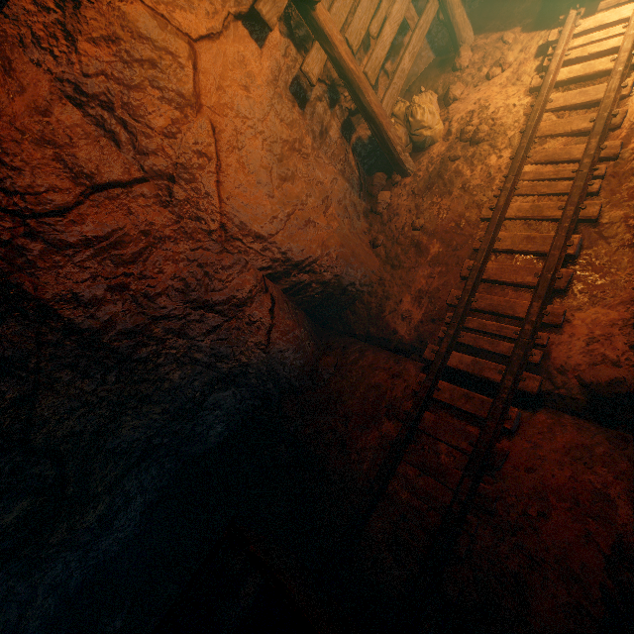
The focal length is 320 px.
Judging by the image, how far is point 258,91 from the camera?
3.62 metres

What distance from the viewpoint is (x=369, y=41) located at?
4750 mm

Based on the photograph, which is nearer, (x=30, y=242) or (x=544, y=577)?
(x=544, y=577)

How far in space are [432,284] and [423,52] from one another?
4.65 metres

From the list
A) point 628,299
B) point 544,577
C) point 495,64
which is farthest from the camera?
point 495,64

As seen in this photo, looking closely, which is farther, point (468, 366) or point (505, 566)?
point (468, 366)

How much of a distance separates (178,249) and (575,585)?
4.43m

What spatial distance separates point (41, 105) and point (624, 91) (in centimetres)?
581

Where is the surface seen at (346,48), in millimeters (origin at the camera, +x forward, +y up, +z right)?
(3770, 3198, 348)

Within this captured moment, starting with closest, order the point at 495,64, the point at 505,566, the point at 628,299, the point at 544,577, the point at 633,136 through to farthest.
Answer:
the point at 544,577, the point at 505,566, the point at 628,299, the point at 633,136, the point at 495,64

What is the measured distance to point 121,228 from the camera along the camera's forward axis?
299 cm

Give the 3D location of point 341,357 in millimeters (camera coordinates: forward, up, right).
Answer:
(4613, -584, 353)

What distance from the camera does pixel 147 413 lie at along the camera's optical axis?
12.8ft

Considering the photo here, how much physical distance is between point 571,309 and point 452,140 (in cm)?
322

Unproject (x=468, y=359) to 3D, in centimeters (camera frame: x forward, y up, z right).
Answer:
(354, -47, 168)

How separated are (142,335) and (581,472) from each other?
438 centimetres

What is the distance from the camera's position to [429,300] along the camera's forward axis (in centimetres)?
427

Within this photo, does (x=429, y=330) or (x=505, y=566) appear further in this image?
(x=429, y=330)

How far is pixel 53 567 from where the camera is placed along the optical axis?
376 cm

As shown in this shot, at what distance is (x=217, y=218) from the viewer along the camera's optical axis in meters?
3.53

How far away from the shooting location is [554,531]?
248 cm

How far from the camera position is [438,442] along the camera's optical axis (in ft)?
10.9

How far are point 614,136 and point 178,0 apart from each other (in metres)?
4.74
